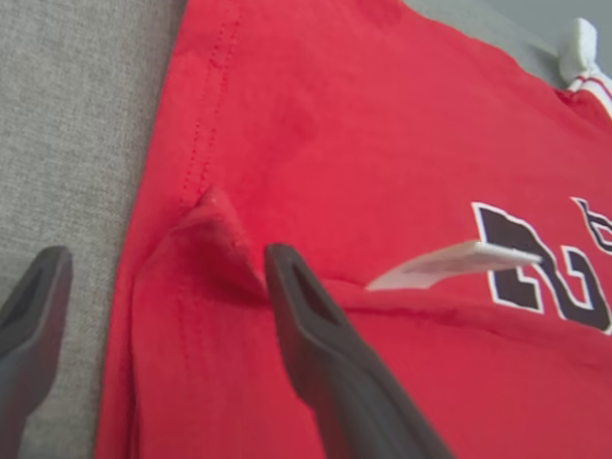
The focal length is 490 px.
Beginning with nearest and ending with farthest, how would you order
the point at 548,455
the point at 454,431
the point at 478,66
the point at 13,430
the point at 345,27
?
the point at 13,430 → the point at 454,431 → the point at 548,455 → the point at 345,27 → the point at 478,66

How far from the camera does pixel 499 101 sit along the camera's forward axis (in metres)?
0.27

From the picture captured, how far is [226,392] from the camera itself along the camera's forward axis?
11.8 cm

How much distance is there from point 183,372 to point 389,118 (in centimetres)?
13.4

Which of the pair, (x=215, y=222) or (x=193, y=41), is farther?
(x=193, y=41)

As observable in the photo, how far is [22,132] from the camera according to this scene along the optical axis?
11.3 centimetres

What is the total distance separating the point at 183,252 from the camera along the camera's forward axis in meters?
0.12

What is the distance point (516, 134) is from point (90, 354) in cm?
22.9

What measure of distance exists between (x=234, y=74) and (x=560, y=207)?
182mm

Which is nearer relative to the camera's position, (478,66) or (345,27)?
(345,27)

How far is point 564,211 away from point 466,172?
0.07 metres

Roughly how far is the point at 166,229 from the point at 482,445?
116mm

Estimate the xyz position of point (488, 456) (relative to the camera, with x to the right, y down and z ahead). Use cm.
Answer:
(5.2, 6.7, 16.7)

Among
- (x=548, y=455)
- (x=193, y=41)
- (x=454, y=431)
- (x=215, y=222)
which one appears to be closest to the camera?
(x=215, y=222)

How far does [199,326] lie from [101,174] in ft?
0.15

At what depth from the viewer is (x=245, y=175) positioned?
0.14 meters

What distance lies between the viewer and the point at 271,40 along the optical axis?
15.2cm

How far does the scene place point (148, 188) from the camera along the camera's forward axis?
0.12 m

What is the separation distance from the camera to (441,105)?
0.23 m

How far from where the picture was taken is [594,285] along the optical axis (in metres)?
0.25

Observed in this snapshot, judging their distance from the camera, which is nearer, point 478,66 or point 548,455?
point 548,455

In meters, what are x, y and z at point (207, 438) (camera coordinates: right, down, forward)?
(-0.022, 0.046, 0.110)

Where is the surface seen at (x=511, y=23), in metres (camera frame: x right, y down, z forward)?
(0.139, -0.143, 0.371)
